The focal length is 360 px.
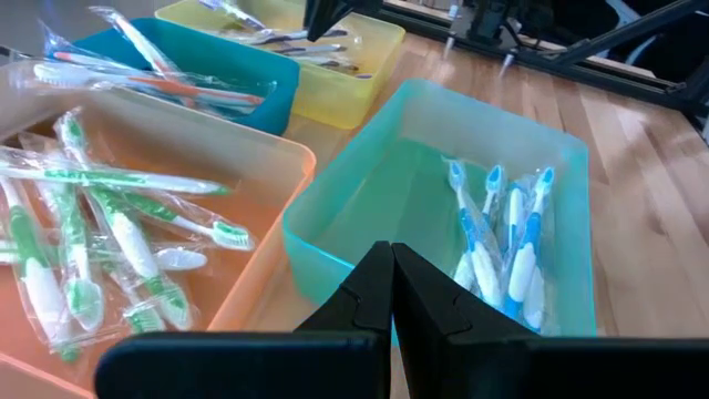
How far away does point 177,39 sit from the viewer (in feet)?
1.267

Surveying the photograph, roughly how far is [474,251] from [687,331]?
196 mm

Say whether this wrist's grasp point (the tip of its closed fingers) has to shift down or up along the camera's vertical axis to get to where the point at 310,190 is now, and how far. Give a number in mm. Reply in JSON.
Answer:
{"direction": "up", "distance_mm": 28}

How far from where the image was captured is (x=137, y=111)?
0.291m

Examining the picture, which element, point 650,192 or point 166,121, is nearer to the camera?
point 166,121

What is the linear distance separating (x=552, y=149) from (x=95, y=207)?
0.402m

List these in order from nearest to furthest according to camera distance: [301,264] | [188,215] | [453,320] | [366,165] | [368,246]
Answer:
[453,320] → [301,264] → [188,215] → [368,246] → [366,165]

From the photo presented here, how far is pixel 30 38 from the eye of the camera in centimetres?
219.7

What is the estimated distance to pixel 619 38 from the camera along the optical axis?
1.962 ft

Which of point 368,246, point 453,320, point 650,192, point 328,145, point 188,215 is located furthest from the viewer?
point 650,192

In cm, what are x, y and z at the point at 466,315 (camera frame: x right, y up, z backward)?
(2.0, -2.0, -6.4)

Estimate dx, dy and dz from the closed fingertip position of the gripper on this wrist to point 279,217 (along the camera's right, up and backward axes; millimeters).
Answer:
(-58, 10, -112)

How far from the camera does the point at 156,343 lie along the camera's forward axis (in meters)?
0.035

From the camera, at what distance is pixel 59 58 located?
0.298 metres

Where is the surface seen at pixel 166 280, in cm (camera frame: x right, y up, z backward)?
(-12.2, -5.0, -22.9)

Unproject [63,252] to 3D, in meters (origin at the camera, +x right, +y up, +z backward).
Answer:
(-0.189, -0.032, -0.229)

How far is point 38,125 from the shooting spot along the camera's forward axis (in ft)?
1.006

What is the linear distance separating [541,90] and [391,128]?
1.190ft

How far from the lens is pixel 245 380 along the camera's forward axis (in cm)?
3.6

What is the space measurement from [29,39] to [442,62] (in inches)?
109.86

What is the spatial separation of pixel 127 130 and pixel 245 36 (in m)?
0.222

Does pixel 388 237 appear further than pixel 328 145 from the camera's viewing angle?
No

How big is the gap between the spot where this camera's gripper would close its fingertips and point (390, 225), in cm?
21.6

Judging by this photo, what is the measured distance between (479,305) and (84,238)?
25.9 centimetres

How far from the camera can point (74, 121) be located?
29.6cm

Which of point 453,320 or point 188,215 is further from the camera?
point 188,215

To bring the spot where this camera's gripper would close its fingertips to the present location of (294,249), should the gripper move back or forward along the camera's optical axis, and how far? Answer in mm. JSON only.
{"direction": "forward", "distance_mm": 110}
